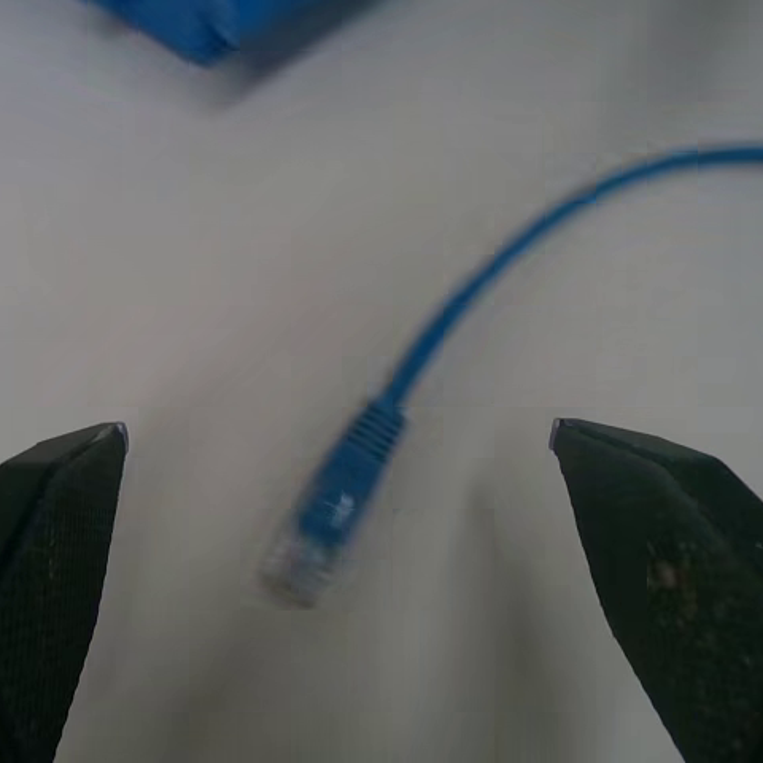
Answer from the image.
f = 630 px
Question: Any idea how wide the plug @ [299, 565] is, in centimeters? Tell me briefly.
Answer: The plug @ [299, 565] measures 1.2 cm across.

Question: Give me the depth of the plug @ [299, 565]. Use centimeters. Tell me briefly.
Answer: The plug @ [299, 565] sits 12.1 cm from the camera.

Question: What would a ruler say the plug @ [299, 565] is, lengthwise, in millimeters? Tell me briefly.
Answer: The estimated length of the plug @ [299, 565] is 46 mm.

